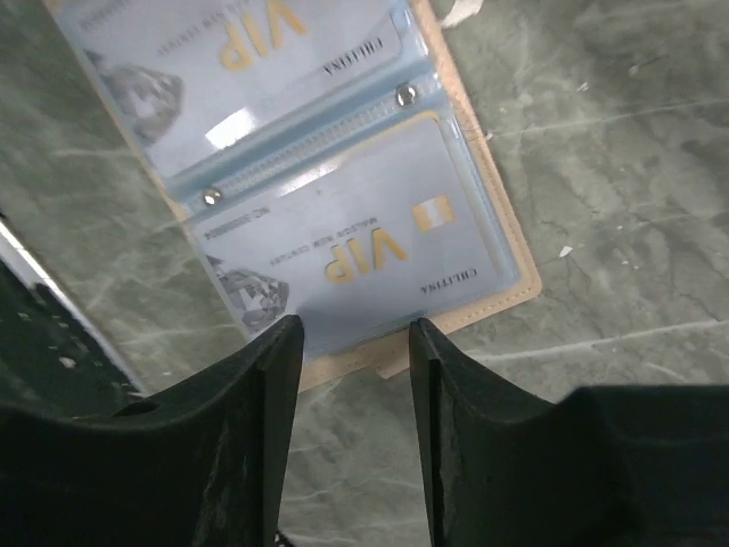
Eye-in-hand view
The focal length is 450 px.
<question>Which is more close to camera, the open card holder at <343, 194> or point <49, 505>?</question>
<answer>point <49, 505></answer>
<question>In three-dimensional space, how far apart are point <145, 323> and the open card holder at <343, 194>?</question>
<answer>around 9.6cm</answer>
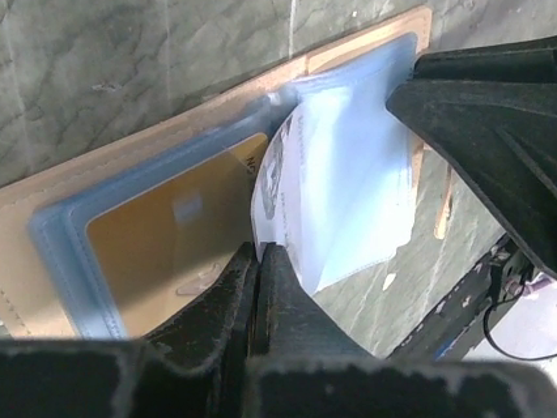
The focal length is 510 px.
<question>Which is more close to camera, point <54, 93> or the gold card at <175, 216>?</question>
<answer>point <54, 93></answer>
<question>In three-dimensional space, how far apart are the gold card at <175, 216> and point <54, 93>?</question>
<answer>around 4.5cm</answer>
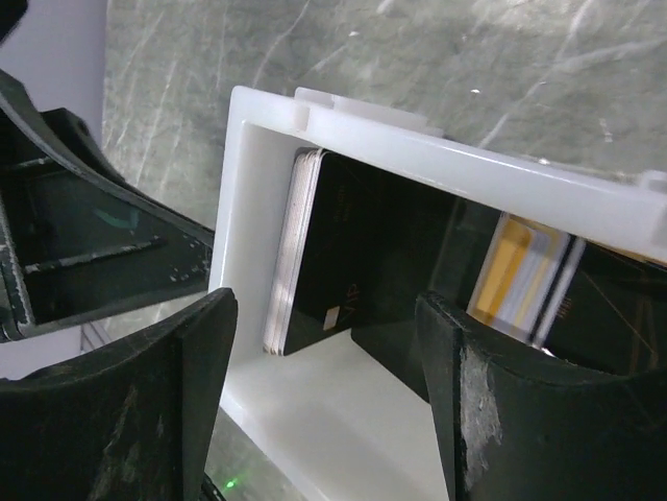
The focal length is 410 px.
<question>Which is more close to camera, point <214, 60> or the credit cards at <324, 245>?</question>
<answer>the credit cards at <324, 245></answer>
<question>In three-dimensional space, how far apart are the credit cards at <324, 245> and point <34, 27>?</question>
<answer>around 37.3cm</answer>
